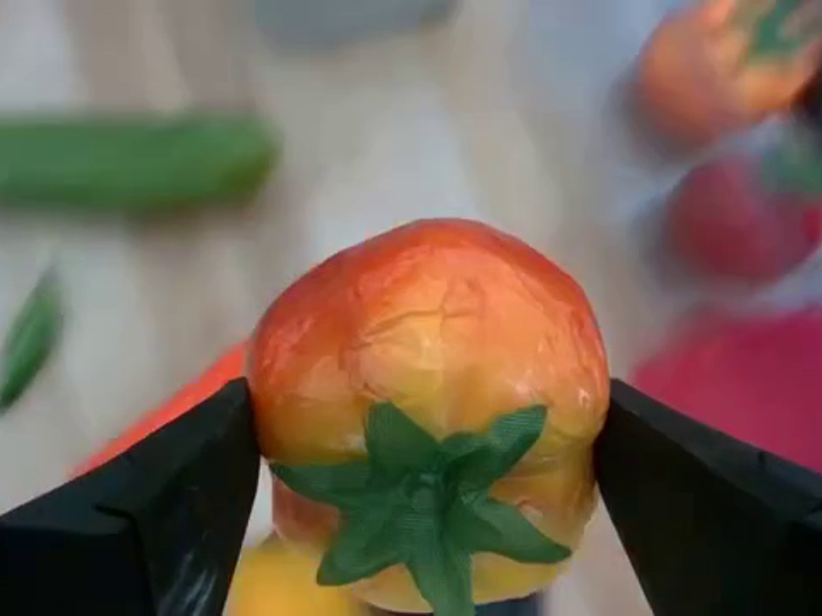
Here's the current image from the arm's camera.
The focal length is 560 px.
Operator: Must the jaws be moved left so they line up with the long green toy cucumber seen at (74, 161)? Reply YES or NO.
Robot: YES.
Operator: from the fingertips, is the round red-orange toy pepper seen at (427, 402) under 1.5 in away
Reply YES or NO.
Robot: YES.
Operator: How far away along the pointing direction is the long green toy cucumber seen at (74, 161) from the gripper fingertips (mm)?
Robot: 140
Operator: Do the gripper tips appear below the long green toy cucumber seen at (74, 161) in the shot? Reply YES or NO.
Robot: YES.
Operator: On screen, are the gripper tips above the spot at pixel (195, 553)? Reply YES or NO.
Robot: YES.
